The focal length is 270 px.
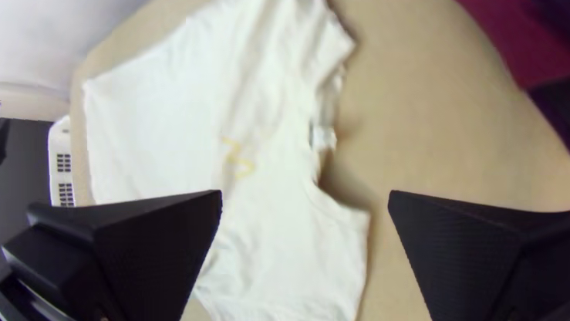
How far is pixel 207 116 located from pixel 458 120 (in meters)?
0.284

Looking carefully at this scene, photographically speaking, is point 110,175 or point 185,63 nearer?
point 185,63

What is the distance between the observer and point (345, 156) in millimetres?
248

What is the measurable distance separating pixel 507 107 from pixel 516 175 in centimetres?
6.4

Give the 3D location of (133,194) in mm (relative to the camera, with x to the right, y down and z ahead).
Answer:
(-273, 67, 421)

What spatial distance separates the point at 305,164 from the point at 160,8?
37.2 centimetres

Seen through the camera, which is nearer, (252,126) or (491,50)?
(491,50)

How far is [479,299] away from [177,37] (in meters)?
0.429

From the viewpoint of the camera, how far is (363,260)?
0.246m

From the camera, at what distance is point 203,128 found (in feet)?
1.077

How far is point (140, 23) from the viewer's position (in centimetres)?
40.2

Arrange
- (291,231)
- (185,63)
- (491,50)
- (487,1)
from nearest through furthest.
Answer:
(487,1) < (491,50) < (291,231) < (185,63)

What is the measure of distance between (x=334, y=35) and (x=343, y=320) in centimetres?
31.2

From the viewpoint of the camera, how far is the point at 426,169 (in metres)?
0.214

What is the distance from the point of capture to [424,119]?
211mm

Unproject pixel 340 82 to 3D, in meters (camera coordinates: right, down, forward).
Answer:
(0.053, -0.075, 0.244)

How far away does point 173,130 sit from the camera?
356mm

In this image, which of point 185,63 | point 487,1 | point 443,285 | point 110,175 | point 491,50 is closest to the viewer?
point 443,285

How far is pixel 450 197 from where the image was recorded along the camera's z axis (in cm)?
20.5

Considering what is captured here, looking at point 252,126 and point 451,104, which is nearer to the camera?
point 451,104

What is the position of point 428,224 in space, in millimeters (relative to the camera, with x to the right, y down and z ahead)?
(45, 22, 75)

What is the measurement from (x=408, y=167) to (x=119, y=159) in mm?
485

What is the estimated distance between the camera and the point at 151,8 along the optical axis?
1.264ft
